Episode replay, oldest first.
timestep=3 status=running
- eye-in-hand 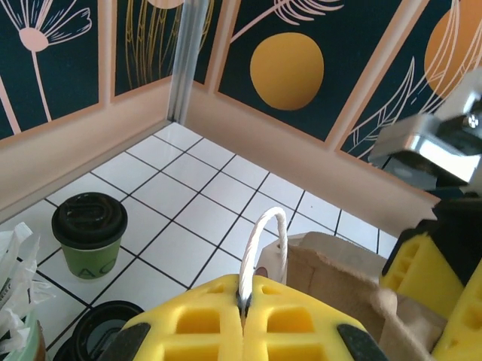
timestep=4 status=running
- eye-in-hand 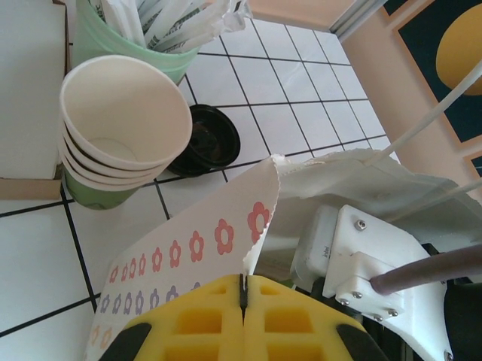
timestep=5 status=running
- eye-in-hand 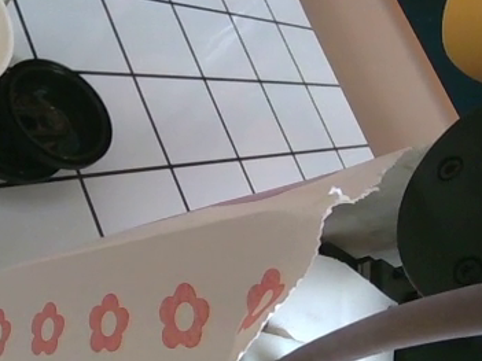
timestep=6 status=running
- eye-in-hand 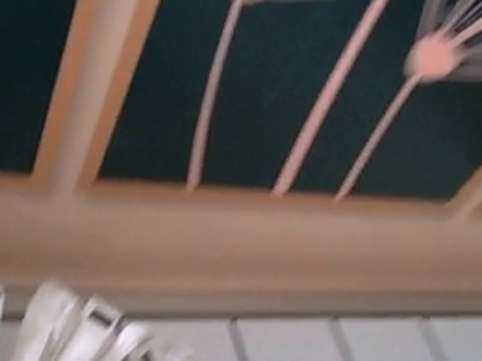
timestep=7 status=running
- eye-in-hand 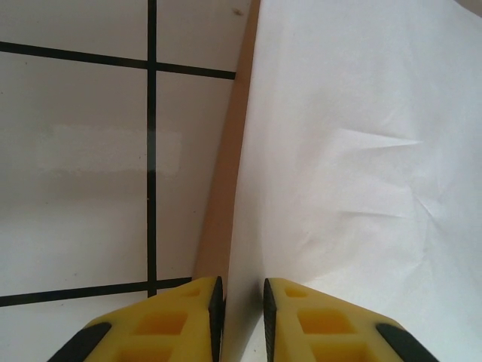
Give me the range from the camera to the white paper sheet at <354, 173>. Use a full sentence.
The distance between the camera and the white paper sheet at <354, 173> comes out to 17.5 cm.
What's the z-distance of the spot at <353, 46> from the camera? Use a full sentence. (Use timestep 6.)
The estimated depth of the spot at <353, 46> from the camera is 47.3 cm.
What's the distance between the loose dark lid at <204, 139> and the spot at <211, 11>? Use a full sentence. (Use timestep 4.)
Between the loose dark lid at <204, 139> and the spot at <211, 11>, the distance is 18.9 cm.
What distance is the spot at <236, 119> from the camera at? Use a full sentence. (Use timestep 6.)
Seen from the camera, the spot at <236, 119> lies at a depth of 49.0 cm.
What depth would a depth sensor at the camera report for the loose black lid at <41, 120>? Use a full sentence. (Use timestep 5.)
The loose black lid at <41, 120> is at a depth of 40.4 cm.
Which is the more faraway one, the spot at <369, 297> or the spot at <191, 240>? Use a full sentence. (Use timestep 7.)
Of the two, the spot at <369, 297> and the spot at <191, 240>, the farther is the spot at <369, 297>.
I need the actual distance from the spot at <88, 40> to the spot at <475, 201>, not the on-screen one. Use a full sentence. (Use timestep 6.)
The spot at <88, 40> and the spot at <475, 201> are 37.9 cm apart.
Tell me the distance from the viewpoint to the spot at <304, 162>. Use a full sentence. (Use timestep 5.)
Along the camera's viewing axis, the spot at <304, 162> is 67.1 cm out.
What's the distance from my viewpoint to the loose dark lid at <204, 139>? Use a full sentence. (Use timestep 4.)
The distance between the camera and the loose dark lid at <204, 139> comes out to 39.3 cm.
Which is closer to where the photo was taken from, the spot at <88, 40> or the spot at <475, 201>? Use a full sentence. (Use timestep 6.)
The nearer to the camera, of the spot at <88, 40> and the spot at <475, 201>, is the spot at <88, 40>.
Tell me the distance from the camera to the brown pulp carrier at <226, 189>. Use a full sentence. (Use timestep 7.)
The range from the camera to the brown pulp carrier at <226, 189> is 14.7 cm.
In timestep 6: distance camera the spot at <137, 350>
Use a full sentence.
From where the picture was taken, the spot at <137, 350> is about 30.5 cm away.
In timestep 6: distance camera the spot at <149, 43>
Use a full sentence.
The distance between the camera and the spot at <149, 43> comes out to 42.6 cm.
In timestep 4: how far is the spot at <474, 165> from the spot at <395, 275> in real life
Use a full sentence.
The estimated distance from the spot at <474, 165> to the spot at <395, 275> is 71.7 cm.
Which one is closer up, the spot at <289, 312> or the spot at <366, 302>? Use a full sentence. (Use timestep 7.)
Weighing the spot at <289, 312> against the spot at <366, 302> for camera distance, the nearer is the spot at <289, 312>.
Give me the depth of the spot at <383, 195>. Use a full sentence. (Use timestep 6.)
The depth at the spot at <383, 195> is 60.0 cm.
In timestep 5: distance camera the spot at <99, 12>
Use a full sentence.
The camera is separated from the spot at <99, 12> by 54.0 cm.
